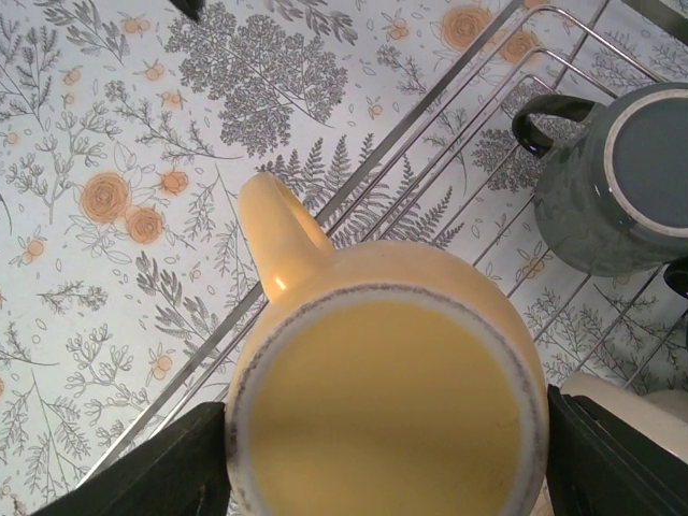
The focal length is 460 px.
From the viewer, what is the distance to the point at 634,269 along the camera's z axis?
0.242m

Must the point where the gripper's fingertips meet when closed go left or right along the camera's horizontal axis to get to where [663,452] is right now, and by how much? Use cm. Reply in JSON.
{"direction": "right", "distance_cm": 3.7}

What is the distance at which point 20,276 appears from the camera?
0.372m

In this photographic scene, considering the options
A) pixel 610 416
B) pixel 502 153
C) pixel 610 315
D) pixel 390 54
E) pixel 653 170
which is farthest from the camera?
pixel 390 54

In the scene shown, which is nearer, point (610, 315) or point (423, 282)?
point (423, 282)

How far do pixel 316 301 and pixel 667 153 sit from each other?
0.202 meters

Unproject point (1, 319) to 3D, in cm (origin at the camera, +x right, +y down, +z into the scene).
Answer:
(-25.7, 4.7, 36.9)

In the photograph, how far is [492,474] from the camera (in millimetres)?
78

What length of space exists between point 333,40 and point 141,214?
0.199 m

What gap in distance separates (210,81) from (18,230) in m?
0.188

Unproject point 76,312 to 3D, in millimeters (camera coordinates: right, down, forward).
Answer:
(-198, 41, 361)

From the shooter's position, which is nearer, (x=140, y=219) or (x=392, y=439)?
(x=392, y=439)

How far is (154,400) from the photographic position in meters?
0.341

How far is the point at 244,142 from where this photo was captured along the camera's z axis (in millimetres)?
359

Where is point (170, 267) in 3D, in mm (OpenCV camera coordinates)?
(-127, 7, 354)

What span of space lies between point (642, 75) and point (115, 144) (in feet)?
1.318

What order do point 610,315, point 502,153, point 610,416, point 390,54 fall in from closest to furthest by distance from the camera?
point 610,416 → point 610,315 → point 502,153 → point 390,54

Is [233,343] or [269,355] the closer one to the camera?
[269,355]

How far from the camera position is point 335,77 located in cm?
35.4

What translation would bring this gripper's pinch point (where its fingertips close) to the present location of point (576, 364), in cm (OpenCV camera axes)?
(14.6, 3.7, 20.3)

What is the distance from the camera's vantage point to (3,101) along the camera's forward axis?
39.7 centimetres

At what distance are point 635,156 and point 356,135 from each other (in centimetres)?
19.5

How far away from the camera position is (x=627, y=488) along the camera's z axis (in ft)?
0.203

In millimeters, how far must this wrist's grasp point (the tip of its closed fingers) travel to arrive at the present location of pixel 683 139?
201

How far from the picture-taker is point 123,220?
366 mm

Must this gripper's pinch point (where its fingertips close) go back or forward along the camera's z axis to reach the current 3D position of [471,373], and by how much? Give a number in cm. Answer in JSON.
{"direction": "back", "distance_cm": 1.7}

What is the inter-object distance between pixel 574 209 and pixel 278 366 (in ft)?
0.651
